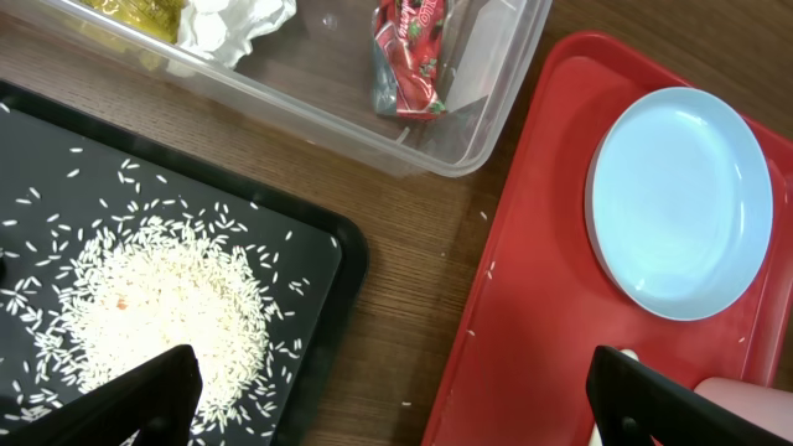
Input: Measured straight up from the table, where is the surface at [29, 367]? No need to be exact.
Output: 0 cm
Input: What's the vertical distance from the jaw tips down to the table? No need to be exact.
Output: 17 cm
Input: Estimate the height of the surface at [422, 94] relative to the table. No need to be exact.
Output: 4 cm
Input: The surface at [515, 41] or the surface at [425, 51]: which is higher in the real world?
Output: The surface at [515, 41]
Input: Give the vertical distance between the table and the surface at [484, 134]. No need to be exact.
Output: 10 cm
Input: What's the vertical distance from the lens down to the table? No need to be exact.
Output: 26 cm
